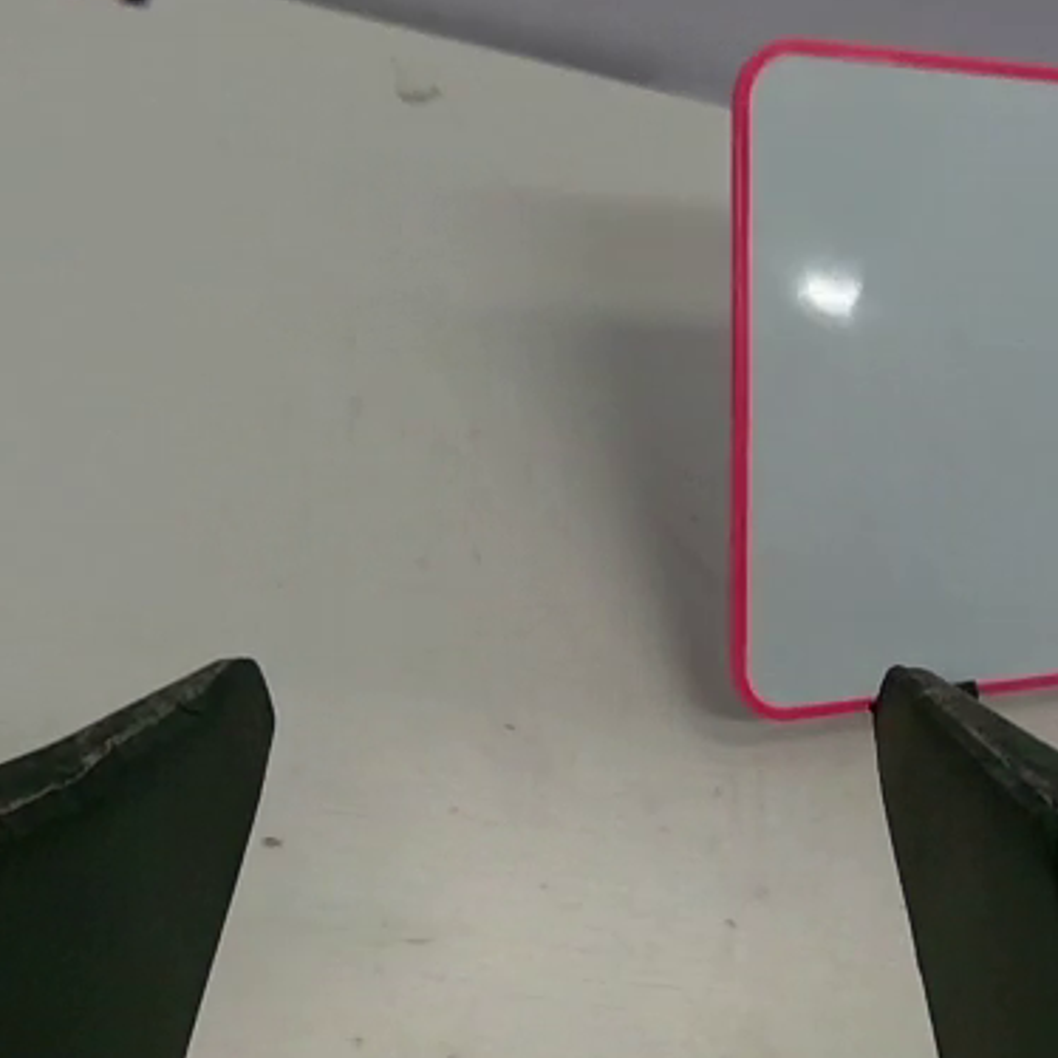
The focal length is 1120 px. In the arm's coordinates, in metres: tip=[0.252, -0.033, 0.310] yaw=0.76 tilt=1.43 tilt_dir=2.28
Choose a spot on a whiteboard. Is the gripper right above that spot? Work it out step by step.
Whiteboard: pixel (1045, 298)
Spot straight below the gripper: (340, 1019)
Offset right in the picture ≈ 0.261 m
Offset up in the picture ≈ 0.297 m
Picture right, in the arm's axes = (cos(yaw), sin(yaw)) = (cos(0.76), sin(0.76)) = (0.725, 0.689)
Picture up, in the arm's axes = (-sin(yaw), cos(yaw)) = (-0.689, 0.725)
Move = offset right × picture right + offset up × picture up = 0.261 × (0.725, 0.689) + 0.297 × (-0.689, 0.725) = (-0.015, 0.395) m
Goal = tip + move = (0.252, -0.033) + (-0.015, 0.395) = (0.237, 0.362) m
Length of the move = √((-0.015)² + 0.395²) = 0.395 m
Lined up (within 0.02 m)? 0.395 ≥ 0.02, so no
